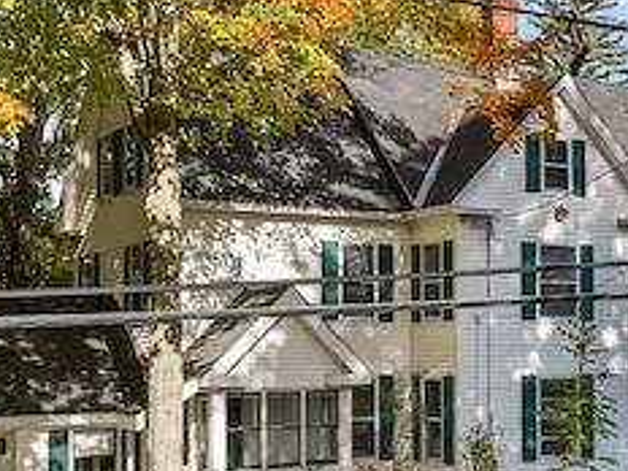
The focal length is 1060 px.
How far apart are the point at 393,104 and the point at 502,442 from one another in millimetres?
8748

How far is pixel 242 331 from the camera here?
68.1 feet

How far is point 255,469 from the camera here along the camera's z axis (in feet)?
66.1

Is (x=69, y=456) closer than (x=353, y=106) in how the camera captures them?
Yes

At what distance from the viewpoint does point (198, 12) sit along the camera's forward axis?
1545 cm

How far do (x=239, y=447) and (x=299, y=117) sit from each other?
6.30m

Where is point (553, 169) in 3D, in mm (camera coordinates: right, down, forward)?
(5216, -1456, 22807)

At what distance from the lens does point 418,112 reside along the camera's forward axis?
25848 mm

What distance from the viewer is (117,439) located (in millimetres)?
21608

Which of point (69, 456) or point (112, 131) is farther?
point (112, 131)

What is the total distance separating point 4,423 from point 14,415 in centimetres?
24

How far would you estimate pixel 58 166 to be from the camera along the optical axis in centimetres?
3586

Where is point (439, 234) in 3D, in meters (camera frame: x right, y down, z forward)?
(2.68, -0.03, 22.43)

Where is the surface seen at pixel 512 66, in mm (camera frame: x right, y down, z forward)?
(3607, -3051, 19155)

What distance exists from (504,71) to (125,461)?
10.5 meters

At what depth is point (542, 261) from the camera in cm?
2266

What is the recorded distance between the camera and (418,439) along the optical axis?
22194mm

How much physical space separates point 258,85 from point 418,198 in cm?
684

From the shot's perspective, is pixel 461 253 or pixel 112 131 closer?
pixel 461 253

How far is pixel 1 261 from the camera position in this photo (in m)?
32.0

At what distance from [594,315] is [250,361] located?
25.8 feet
